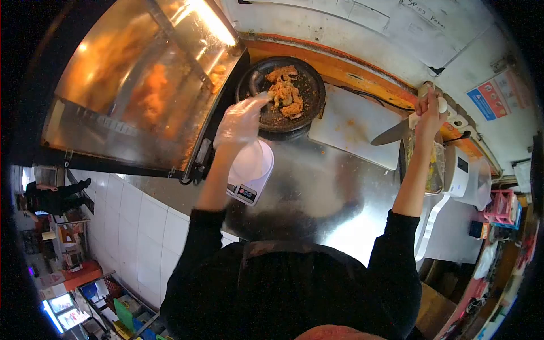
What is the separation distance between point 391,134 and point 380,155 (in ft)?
0.48

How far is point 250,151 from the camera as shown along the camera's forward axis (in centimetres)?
51.6

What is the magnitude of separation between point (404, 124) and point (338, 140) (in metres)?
0.25

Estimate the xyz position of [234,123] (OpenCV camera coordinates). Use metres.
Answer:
(-0.096, -0.111, 0.355)

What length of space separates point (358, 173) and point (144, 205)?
1.96 metres

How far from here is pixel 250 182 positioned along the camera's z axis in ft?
1.75

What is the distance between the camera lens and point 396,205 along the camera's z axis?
0.35 meters

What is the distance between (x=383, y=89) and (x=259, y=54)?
0.48 metres

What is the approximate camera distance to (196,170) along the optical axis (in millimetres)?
498

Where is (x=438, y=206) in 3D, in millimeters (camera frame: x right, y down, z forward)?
(791, 153, 574)

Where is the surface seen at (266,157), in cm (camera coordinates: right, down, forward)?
(-3.7, -5.1, 51.8)

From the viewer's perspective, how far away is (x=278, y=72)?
1.648 feet

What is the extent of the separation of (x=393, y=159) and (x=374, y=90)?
27.3cm

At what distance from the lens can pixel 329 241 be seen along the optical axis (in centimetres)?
51.8

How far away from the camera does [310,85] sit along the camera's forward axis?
20.90 inches

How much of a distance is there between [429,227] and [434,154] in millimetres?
380

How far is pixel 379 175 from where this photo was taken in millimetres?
543

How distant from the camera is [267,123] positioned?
529 mm
